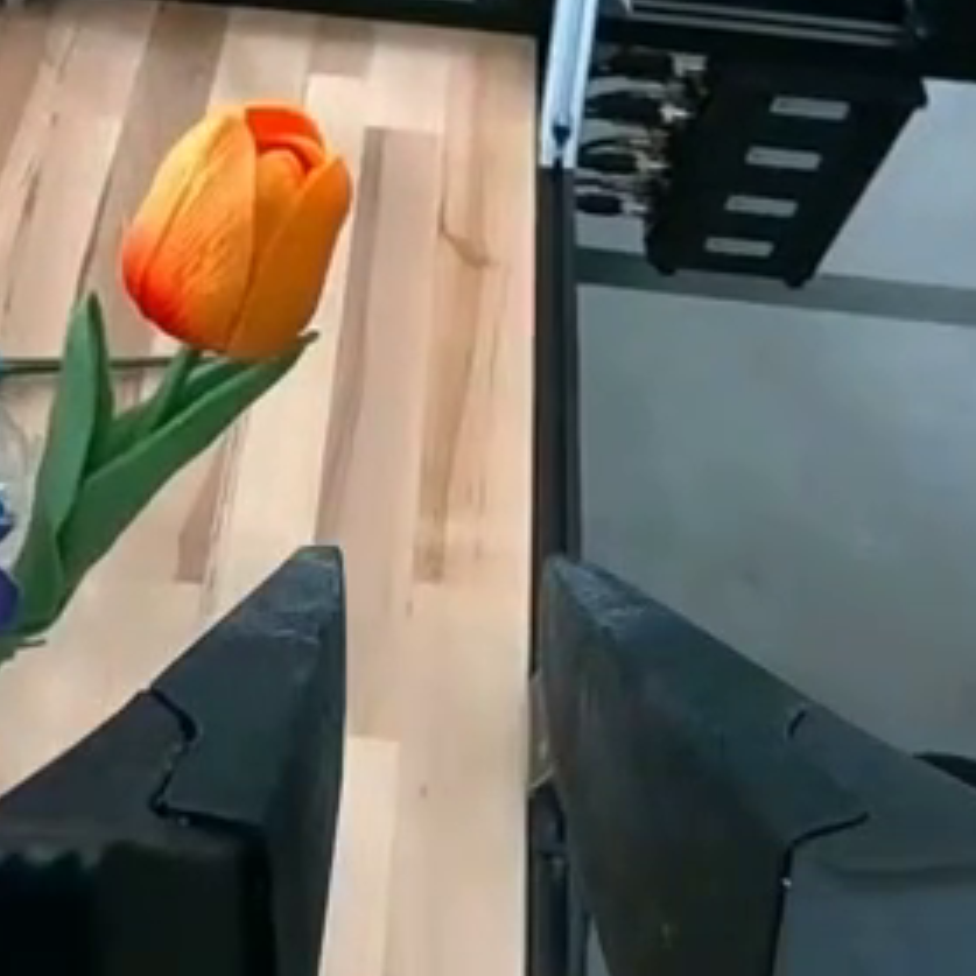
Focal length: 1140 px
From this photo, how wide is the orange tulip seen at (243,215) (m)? 0.032
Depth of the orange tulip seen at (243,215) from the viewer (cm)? 18.0
